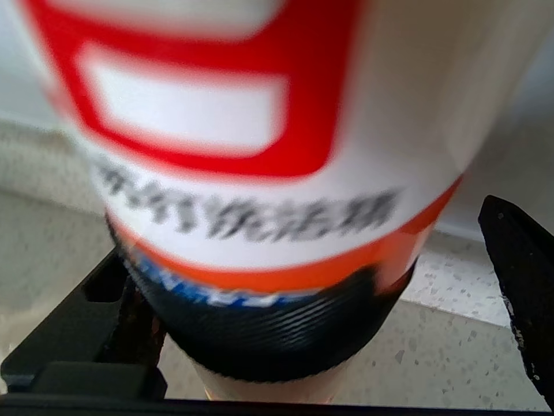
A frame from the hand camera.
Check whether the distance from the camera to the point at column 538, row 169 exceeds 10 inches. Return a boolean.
False

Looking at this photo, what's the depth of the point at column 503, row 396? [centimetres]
14.2

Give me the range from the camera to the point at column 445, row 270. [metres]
0.163

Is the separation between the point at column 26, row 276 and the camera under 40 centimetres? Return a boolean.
True

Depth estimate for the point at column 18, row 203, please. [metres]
0.200

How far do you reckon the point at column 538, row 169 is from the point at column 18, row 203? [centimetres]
23.8

